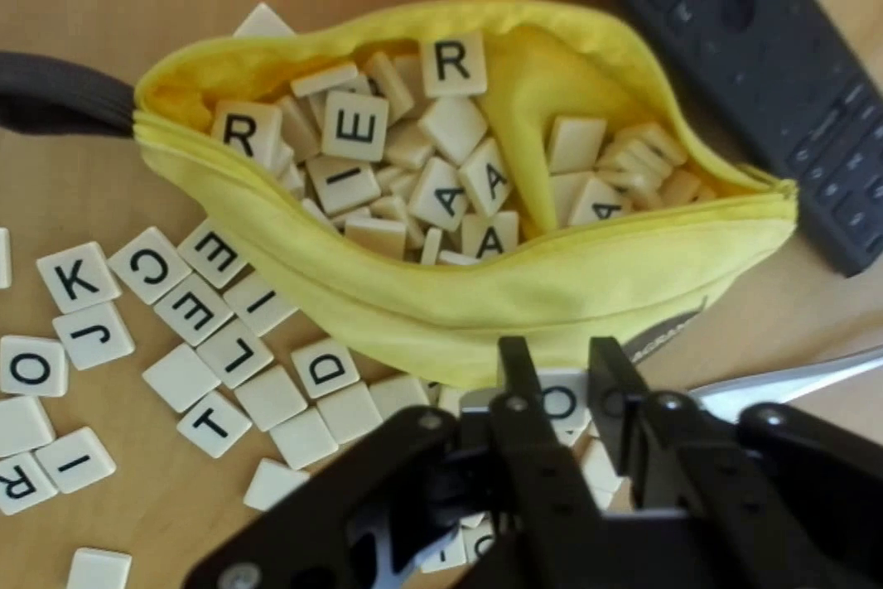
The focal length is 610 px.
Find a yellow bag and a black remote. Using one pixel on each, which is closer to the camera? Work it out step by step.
Yellow bag: at (574, 307), depth ≈ 18.1 cm
Black remote: at (821, 125), depth ≈ 20.6 cm
Compare the depths: 18.1 < 20.6
Answer: yellow bag
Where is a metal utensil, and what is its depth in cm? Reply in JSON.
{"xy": [821, 383], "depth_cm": 25.3}
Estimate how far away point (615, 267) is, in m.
0.183
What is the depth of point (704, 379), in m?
0.249
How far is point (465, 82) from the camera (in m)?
0.183
